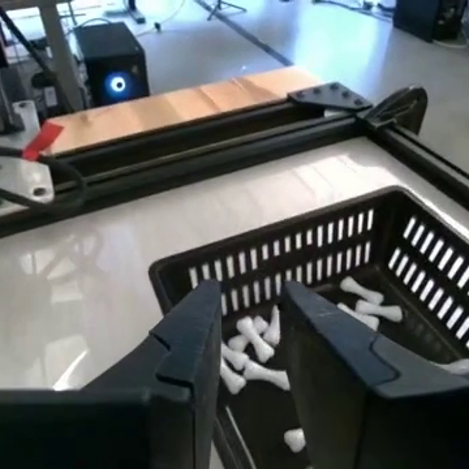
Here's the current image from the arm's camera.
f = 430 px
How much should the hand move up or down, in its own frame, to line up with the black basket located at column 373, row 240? 3.8 centimetres down.
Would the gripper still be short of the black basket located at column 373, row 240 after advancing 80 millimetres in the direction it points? Yes.
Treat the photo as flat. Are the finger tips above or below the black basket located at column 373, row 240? Below.
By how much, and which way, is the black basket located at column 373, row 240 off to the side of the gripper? 8.2 centimetres right.
